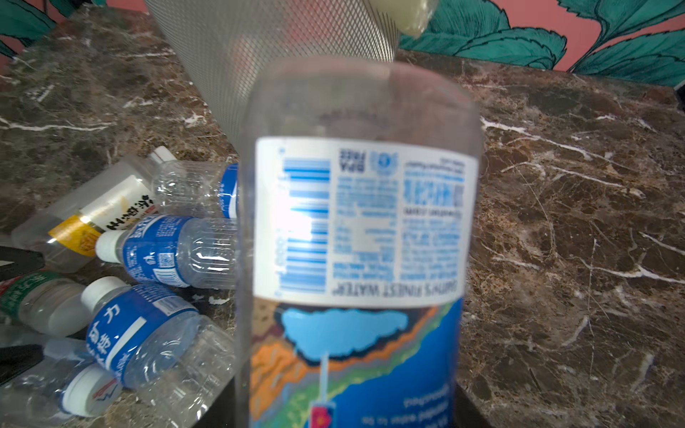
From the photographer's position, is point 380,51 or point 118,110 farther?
point 118,110

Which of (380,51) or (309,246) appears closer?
(309,246)

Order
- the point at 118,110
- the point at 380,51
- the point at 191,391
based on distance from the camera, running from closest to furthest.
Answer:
1. the point at 191,391
2. the point at 380,51
3. the point at 118,110

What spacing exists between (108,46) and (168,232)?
0.482m

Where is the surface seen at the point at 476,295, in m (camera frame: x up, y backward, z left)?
(-0.071, -0.245, -0.140)

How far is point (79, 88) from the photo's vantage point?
396 mm

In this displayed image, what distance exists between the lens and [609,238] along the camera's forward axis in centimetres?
27.0

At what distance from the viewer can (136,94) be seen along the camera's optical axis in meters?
0.387

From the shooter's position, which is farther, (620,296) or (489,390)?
(620,296)

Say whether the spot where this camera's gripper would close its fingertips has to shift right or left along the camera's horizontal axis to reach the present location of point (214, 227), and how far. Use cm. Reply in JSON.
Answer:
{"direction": "left", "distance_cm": 11.3}

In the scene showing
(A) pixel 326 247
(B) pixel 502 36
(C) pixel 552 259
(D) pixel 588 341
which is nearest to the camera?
(A) pixel 326 247

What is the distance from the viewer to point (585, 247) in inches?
10.47

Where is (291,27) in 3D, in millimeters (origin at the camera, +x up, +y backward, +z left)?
(117, -155, 31)

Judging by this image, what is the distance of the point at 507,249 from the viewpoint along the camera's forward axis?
0.266 meters

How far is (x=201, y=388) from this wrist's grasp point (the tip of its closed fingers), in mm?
126

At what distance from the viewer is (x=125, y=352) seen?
17.0 centimetres

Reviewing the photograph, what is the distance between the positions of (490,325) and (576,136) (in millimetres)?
295

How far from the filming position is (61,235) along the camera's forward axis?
8.83 inches

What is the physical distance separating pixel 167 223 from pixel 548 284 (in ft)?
1.241

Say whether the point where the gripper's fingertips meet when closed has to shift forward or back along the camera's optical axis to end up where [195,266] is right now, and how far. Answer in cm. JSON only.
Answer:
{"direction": "forward", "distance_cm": 11.2}

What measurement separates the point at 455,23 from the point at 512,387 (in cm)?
50.7

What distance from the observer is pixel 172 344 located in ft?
0.574

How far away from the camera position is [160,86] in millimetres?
394

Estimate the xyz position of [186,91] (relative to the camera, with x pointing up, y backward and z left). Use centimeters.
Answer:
(19.6, -38.8, 24.8)

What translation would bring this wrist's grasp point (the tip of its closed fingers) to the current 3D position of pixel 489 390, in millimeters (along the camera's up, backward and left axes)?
(-89, -116, -133)

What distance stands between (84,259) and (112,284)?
68 millimetres

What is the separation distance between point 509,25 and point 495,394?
509 mm
